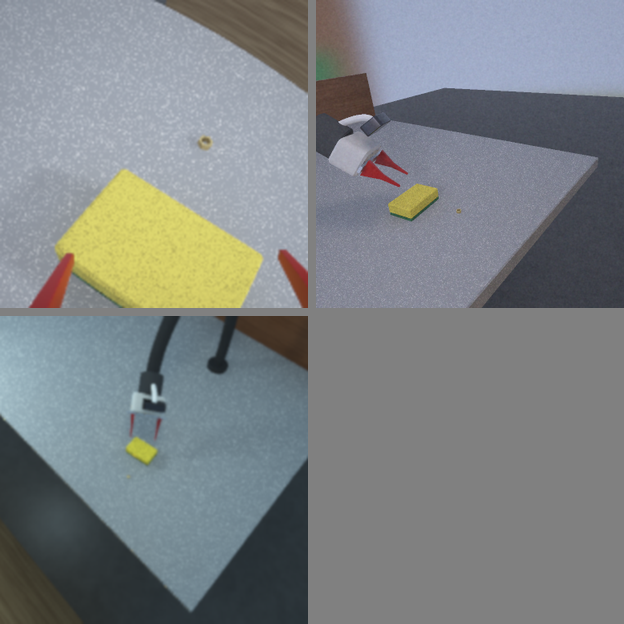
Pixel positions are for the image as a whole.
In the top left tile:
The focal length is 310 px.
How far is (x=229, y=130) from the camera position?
24.1cm

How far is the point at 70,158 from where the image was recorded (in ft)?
0.66

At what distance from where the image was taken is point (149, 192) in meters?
0.16

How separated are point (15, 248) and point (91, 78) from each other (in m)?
0.15

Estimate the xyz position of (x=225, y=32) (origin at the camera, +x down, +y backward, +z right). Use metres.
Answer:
(-0.302, -0.711, 0.177)

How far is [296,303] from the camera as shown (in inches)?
6.44

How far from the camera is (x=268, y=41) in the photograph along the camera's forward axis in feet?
2.12

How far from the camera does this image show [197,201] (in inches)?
7.77

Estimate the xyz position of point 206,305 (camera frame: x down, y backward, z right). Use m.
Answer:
(0.071, -0.131, 0.025)

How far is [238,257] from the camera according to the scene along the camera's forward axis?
149 millimetres

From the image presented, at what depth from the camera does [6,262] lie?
152 millimetres
